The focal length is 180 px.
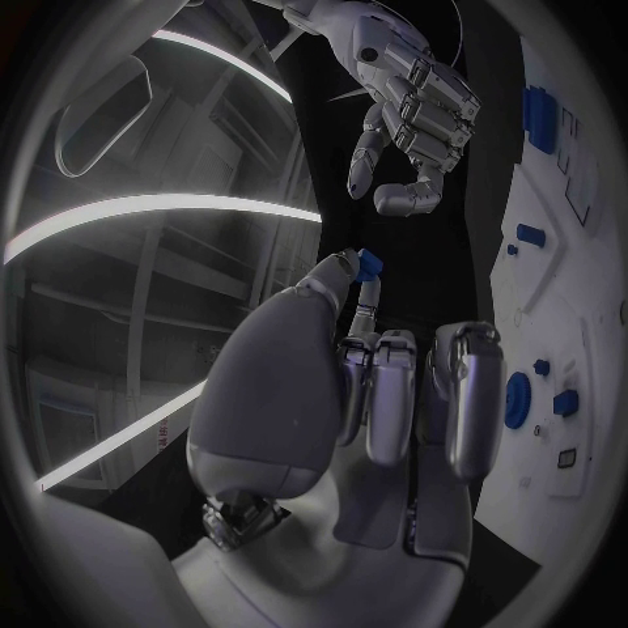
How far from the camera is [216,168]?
5.897 feet

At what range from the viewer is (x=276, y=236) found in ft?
9.107

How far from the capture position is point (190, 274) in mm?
2006

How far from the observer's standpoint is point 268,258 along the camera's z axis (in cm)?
277.7

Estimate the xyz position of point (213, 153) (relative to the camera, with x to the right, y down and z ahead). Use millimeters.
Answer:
(-1320, -1680, 1708)

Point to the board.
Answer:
[582,280]

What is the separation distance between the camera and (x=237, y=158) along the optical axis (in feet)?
6.089

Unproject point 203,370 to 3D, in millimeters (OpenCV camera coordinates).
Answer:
(-1673, 670, 2280)

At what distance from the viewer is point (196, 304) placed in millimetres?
2204

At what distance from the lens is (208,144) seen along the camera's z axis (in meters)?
1.613

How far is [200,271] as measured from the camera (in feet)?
6.925
